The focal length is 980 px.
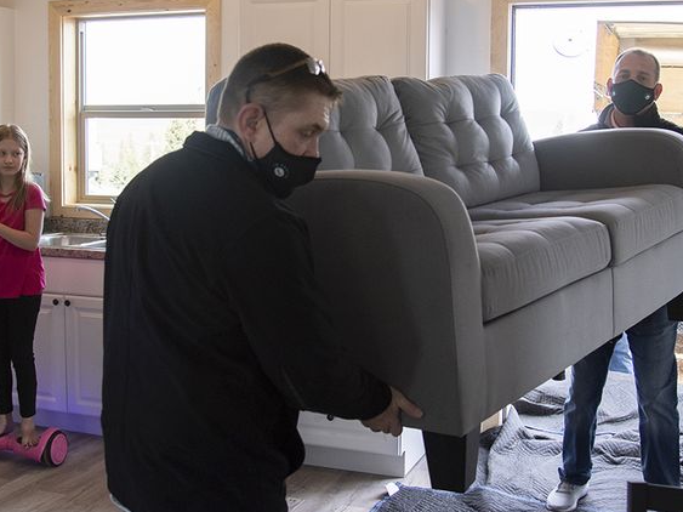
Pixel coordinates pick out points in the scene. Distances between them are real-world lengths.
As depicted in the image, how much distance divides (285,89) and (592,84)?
4.46 m

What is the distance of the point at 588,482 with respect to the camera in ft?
13.5

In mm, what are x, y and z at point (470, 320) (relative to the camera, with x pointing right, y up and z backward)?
(217, -109, -1669)

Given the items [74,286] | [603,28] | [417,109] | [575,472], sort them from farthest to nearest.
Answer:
[603,28] > [74,286] > [575,472] > [417,109]

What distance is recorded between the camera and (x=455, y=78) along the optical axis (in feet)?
8.87

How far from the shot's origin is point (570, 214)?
2.37m

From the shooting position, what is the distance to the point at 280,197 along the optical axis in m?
1.66

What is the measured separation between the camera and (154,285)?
160 centimetres

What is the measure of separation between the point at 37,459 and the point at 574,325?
2.94 m

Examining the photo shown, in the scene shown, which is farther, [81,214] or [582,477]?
[81,214]

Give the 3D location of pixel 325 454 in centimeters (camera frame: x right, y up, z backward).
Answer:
(-7, -86, -435)

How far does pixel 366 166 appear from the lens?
83.8 inches

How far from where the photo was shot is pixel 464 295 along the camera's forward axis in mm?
1654

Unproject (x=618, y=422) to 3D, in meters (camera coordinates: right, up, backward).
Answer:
(1.41, -0.85, -5.08)

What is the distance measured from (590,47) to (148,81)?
2.56 metres

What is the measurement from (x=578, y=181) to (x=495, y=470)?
1.75 meters

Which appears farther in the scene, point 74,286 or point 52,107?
point 52,107

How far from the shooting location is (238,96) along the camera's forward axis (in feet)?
5.28

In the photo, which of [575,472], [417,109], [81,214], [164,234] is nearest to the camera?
[164,234]

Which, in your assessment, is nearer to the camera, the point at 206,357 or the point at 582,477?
the point at 206,357

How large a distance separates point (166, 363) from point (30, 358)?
9.74 ft

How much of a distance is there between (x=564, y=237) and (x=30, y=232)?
2.75 m

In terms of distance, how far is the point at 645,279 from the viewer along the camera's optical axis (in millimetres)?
2594
